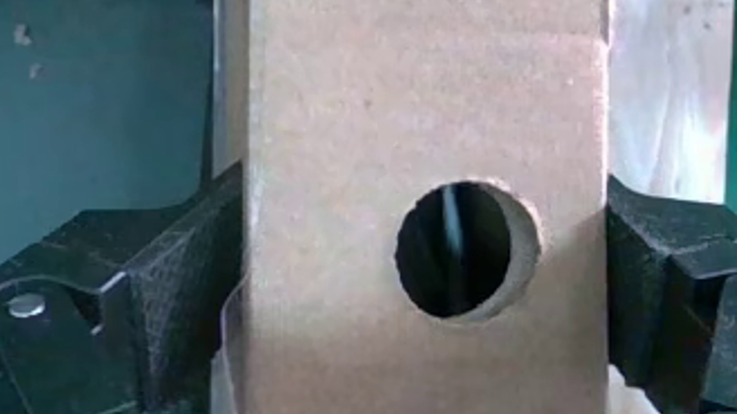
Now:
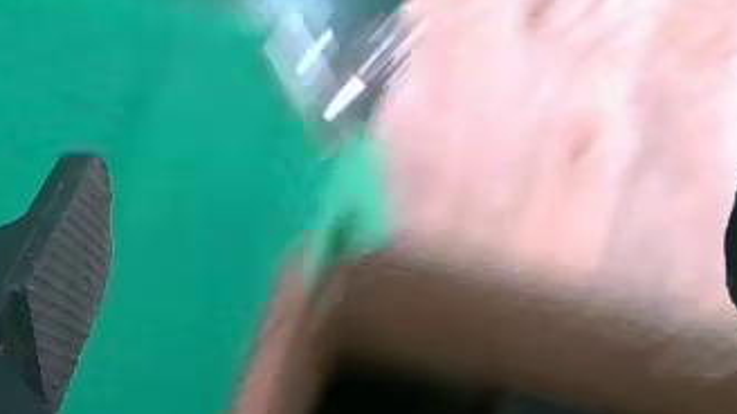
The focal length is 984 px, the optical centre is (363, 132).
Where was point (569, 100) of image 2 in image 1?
out of view
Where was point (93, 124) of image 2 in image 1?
out of view
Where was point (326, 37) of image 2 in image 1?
out of view
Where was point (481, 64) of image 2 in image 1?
out of view
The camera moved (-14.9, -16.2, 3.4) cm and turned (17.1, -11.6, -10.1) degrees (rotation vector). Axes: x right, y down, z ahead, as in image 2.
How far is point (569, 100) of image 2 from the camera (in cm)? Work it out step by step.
Match in image 1: out of view, so can't triangulate
Depth by eye ~ 45.7 cm
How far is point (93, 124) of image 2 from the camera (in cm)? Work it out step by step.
Match in image 1: out of view, so can't triangulate
Depth by eye ~ 46.1 cm
